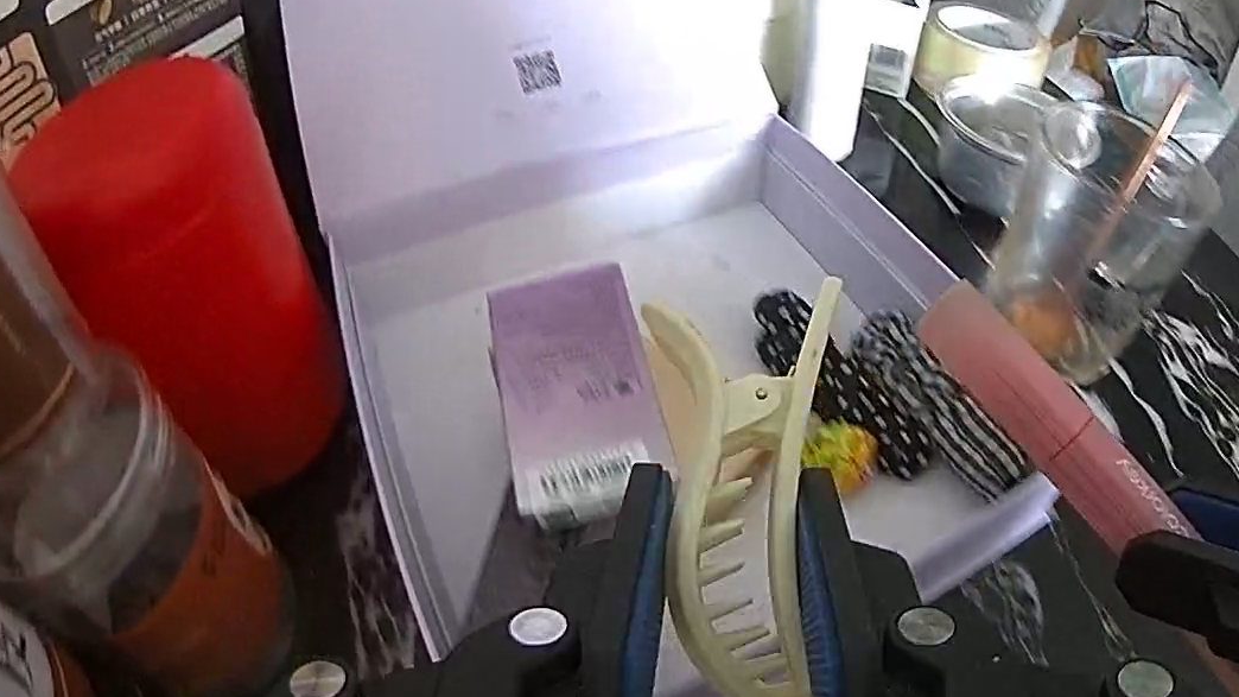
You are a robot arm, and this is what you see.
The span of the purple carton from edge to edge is 4.9 cm.
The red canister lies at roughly 16.6 cm from the camera.
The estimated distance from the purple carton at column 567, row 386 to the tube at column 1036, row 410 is 14.7 cm.
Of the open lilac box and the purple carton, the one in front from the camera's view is the purple carton.
